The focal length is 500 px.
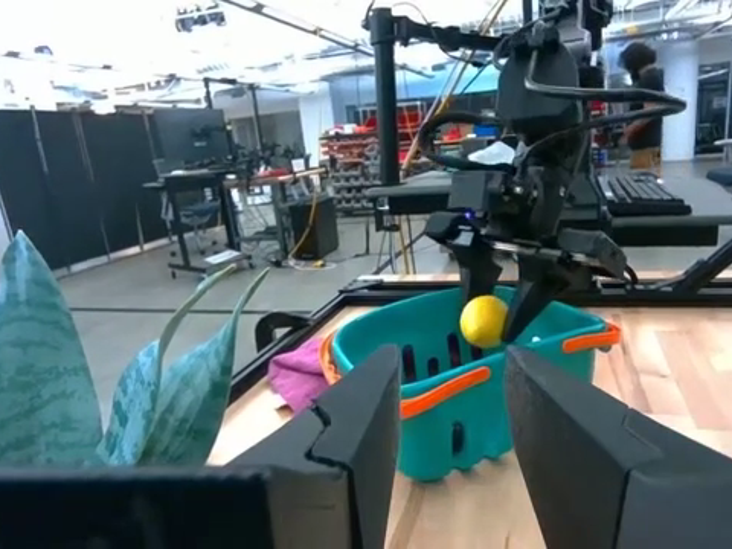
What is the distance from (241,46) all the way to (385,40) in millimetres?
4363

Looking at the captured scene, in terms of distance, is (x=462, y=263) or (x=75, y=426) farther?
(x=462, y=263)

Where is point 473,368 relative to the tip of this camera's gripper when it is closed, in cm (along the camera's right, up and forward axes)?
(5.5, -4.5, 22.8)

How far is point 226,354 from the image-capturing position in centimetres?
19.5

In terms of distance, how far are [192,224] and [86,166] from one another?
1.18 metres

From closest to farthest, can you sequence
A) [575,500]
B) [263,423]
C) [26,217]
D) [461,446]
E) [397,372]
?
[575,500] < [397,372] < [461,446] < [263,423] < [26,217]

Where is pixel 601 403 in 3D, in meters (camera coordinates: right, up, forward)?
(0.036, -0.020, 0.073)

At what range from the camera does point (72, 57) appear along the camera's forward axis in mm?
4741

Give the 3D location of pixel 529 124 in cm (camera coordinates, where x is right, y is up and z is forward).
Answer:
(12.7, 11.6, 37.1)

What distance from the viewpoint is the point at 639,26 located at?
13.513 ft

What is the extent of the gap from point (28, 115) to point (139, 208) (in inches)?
43.70

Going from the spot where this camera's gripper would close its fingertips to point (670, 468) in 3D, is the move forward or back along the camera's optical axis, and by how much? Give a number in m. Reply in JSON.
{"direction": "back", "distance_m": 0.054}

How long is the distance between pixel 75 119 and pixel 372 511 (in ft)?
16.65

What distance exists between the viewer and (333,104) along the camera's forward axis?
16.399 feet

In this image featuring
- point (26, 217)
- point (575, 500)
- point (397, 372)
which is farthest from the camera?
point (26, 217)

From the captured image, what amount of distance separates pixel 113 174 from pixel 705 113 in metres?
5.34

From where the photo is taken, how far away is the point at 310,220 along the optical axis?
3877 mm

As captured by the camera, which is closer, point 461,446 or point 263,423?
point 461,446

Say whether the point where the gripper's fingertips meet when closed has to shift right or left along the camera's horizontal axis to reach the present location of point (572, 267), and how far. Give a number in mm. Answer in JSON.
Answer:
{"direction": "right", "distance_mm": 148}

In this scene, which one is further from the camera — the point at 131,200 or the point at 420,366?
the point at 131,200

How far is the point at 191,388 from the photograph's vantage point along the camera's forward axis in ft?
0.63

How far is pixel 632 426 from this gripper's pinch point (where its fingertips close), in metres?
0.05

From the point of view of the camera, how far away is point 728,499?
39 millimetres

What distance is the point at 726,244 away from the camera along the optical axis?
0.61 m

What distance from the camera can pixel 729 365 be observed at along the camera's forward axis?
470mm

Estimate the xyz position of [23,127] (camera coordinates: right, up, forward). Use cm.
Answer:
(-263.7, 113.8, 403.9)

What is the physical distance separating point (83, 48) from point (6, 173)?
4.957ft
